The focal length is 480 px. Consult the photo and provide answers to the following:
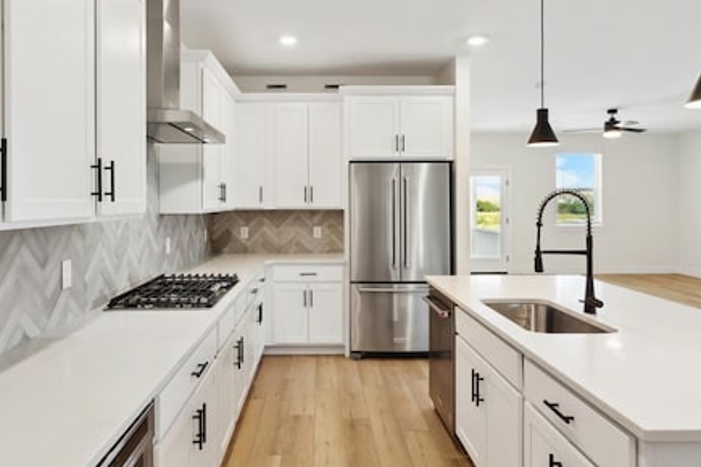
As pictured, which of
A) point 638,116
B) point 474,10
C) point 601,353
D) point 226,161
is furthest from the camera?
point 638,116

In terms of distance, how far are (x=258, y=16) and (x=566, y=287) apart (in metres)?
2.73

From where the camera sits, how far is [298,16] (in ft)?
11.1

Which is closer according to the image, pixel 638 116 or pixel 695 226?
pixel 638 116

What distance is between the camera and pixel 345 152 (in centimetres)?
433

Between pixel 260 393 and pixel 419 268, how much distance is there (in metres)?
1.72

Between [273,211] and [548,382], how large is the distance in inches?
144

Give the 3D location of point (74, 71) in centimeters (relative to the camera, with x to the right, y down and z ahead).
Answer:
(-85, -50, 141)

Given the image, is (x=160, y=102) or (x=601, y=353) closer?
(x=601, y=353)

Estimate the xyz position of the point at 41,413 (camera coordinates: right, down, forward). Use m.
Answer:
(-0.77, 0.44, 1.19)

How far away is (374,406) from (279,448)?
0.83m

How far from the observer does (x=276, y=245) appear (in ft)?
16.2

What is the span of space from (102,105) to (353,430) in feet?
7.80

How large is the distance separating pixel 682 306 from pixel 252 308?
101 inches

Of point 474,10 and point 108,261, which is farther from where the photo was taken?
point 474,10

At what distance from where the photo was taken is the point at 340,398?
3559 millimetres

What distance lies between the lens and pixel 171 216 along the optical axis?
11.7 ft

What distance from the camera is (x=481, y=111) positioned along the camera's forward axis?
7082 millimetres

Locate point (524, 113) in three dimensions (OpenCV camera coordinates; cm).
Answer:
(262, -183, 729)

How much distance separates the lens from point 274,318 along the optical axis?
447 centimetres

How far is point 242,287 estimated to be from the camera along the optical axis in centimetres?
300

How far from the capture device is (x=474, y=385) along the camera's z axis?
2.41 m

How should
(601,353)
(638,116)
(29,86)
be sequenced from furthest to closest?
(638,116), (601,353), (29,86)
